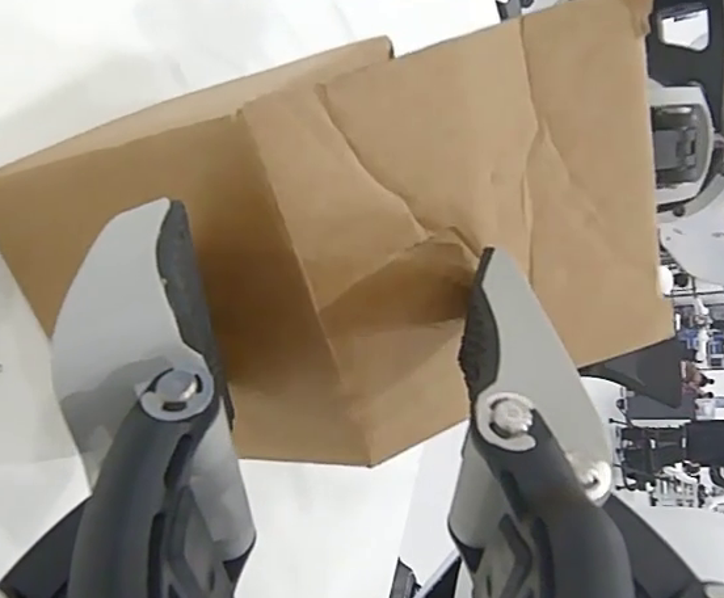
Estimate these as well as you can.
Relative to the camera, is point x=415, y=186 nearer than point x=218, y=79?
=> yes
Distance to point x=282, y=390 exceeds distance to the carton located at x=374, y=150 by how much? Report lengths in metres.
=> Estimated 0.021 metres.
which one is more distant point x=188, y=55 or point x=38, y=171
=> My answer is point x=188, y=55.
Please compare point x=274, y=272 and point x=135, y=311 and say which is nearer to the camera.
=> Point x=135, y=311 sits closer.
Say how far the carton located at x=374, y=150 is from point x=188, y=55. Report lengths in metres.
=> It comes to 0.126 metres.
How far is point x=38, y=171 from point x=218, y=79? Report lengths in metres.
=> Estimated: 0.110 metres.
